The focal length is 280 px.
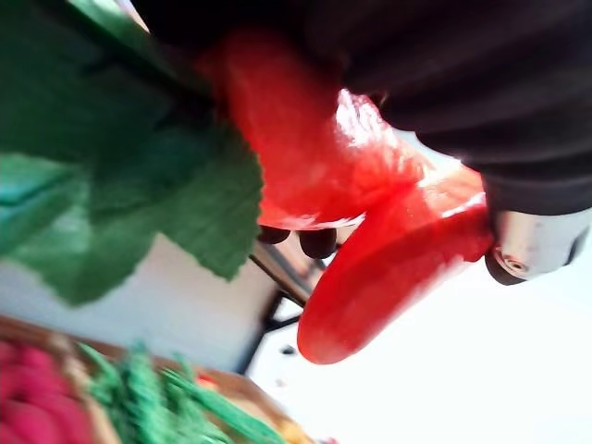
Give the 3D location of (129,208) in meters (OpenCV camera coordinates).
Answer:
(-0.043, -0.005, 0.069)

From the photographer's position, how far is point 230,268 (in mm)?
87

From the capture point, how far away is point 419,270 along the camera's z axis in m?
0.110

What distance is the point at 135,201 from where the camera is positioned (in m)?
0.070

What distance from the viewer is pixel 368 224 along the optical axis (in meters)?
0.115

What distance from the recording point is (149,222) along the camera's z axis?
0.073 m

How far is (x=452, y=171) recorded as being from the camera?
0.123m

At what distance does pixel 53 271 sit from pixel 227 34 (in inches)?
2.77

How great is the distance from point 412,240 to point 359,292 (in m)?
0.029

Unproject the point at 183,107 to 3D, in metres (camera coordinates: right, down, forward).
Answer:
(-0.030, -0.031, 0.071)

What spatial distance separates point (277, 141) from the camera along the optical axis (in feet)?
0.263

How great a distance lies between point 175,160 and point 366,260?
0.247 ft

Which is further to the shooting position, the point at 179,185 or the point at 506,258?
the point at 506,258

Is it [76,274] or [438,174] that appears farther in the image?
[438,174]

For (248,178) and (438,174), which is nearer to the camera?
(248,178)

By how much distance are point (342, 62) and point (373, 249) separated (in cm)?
6.7

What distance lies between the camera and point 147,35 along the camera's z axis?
6.1 cm

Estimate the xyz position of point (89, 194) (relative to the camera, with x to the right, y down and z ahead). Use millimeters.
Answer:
(-50, -8, 65)

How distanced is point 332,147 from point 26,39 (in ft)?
0.237

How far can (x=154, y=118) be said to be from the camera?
68 mm

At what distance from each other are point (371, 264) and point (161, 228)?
0.245 feet
